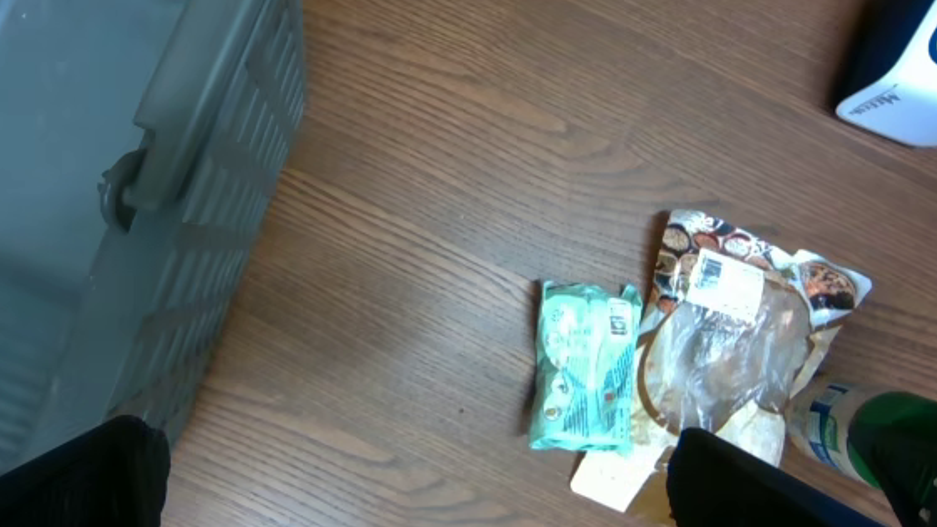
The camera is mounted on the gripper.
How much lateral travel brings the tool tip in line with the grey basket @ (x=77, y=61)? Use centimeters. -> 23.7 cm left
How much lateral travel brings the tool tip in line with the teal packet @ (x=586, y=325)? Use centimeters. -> 12.5 cm right
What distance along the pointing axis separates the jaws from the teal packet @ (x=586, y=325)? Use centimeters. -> 25.8 cm
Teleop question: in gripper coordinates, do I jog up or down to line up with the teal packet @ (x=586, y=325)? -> down
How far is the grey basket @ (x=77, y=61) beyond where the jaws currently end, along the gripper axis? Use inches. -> 13.1 in
